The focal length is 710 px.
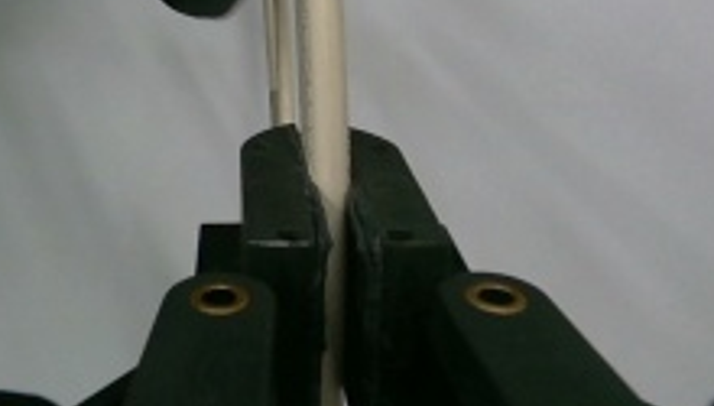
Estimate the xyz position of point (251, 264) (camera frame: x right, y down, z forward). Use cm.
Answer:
(-1.2, 0.7, 7.7)

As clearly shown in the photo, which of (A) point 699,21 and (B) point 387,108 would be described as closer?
(B) point 387,108

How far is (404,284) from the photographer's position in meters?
0.079

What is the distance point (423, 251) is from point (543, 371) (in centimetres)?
1.9

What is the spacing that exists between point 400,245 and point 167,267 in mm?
165

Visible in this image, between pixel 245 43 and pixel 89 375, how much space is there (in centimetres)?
15.0

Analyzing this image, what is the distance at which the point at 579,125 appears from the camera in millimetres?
259

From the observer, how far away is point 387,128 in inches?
10.27

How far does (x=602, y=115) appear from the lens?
262 millimetres

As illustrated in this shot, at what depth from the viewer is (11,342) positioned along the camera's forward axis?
0.212 meters

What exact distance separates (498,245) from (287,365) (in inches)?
6.23

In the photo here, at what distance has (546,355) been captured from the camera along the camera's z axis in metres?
0.067

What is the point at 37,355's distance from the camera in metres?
0.209

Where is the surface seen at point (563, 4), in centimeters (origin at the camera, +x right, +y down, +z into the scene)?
(8.3, -8.2, 29.8)

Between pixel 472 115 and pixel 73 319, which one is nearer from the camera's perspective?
pixel 73 319

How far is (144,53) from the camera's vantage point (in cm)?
29.1

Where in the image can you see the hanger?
[319,79]
